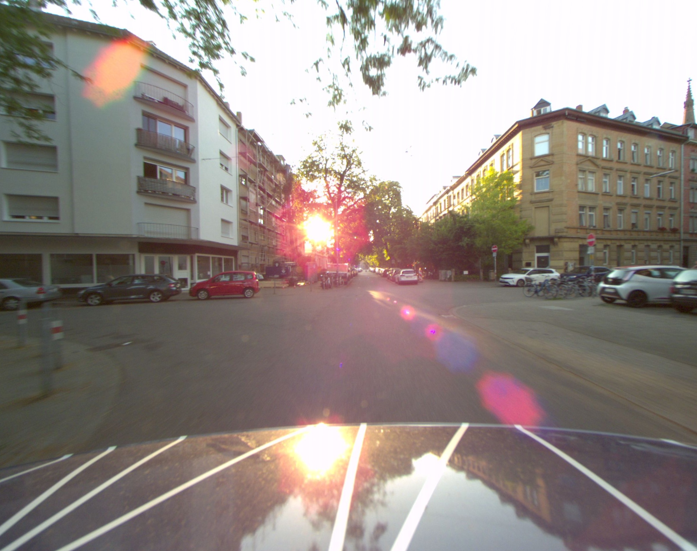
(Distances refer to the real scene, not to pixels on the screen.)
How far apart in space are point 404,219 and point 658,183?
28.2 m

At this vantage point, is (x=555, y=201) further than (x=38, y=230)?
Yes

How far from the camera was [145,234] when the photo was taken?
18887mm

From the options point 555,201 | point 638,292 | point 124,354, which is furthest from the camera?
point 555,201

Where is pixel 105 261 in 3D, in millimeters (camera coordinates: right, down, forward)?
(-18282, -1031, 23700)

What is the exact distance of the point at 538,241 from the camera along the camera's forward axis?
89.6 ft

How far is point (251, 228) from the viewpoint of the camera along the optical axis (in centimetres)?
3110

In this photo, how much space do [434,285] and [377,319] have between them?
17.6m

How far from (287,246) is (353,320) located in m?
36.9

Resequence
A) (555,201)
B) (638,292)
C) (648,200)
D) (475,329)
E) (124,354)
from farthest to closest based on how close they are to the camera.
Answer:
1. (648,200)
2. (555,201)
3. (638,292)
4. (475,329)
5. (124,354)

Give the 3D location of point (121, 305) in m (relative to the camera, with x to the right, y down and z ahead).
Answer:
(-11.51, 1.50, 15.96)

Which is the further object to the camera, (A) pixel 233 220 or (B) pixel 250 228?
(B) pixel 250 228

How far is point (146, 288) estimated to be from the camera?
15375mm

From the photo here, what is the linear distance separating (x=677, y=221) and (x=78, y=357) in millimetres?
49108

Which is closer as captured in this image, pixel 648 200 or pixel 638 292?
pixel 638 292

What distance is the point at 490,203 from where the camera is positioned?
26.3 metres

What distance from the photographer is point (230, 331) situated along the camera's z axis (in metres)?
8.52

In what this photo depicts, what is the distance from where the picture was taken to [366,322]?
946 cm

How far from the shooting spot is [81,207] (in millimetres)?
17393

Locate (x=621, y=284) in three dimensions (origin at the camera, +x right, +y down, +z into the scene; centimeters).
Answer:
(967, 33, 1013)

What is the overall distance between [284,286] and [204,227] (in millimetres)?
7106

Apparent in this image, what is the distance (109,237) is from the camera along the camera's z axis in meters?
17.8

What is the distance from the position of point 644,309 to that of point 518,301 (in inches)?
176
